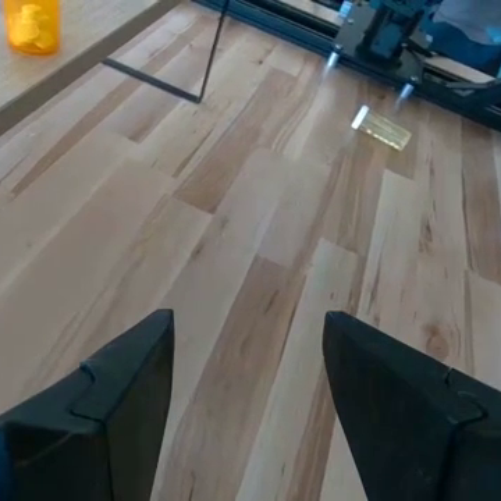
Prompt: The yellow bottle near column 28, row 34 is to the right of the end effector, true?
Response: no

Prompt: How far is the yellow bottle near column 28, row 34 from me, looking through this camera? A rough figure will do. Write numbers in words.
Response: nineteen centimetres

Prompt: In the gripper's own coordinates, how far up or down is the yellow bottle near column 28, row 34 from its approach axis? A rough figure will do. Write numbers in words.
Response: up eight centimetres

